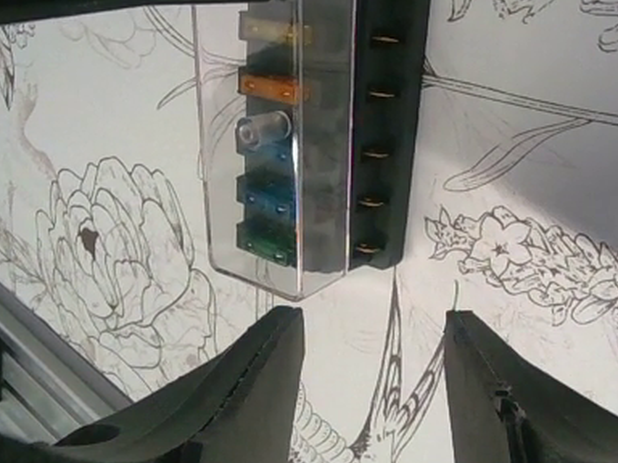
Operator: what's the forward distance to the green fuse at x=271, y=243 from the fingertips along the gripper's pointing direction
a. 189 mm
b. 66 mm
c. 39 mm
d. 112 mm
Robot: c
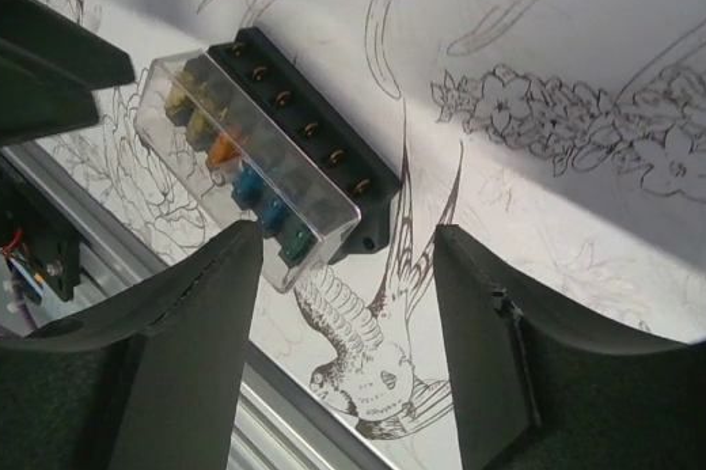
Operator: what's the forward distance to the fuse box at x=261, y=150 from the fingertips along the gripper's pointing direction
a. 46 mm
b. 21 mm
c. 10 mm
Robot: a
